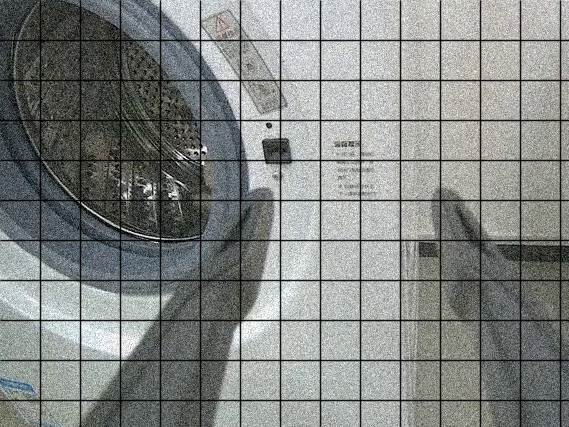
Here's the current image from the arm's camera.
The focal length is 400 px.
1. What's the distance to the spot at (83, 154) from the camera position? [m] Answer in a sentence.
I'd say 0.694 m.
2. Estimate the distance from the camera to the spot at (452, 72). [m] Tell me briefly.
Close to 0.710 m.
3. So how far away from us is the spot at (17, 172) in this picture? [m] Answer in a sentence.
It's roughly 0.521 m from the lens.
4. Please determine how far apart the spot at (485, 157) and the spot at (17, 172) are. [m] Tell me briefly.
approx 0.774 m
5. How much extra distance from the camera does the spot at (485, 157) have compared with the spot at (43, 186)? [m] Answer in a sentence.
Depth difference is 0.229 m.
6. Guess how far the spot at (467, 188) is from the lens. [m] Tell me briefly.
Approximately 0.823 m.
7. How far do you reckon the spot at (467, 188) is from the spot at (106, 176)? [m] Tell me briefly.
Close to 0.695 m.
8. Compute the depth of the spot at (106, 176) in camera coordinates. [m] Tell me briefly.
About 0.723 m.
